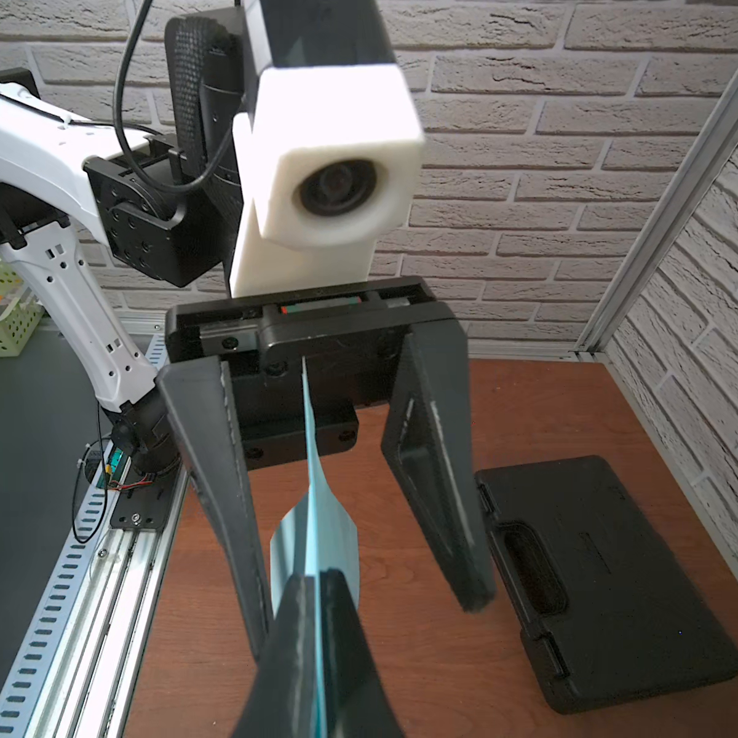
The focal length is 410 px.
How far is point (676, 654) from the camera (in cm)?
40.0
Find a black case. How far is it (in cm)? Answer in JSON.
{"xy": [622, 634], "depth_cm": 40.9}
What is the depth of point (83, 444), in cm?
62.7
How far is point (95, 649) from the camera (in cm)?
45.6
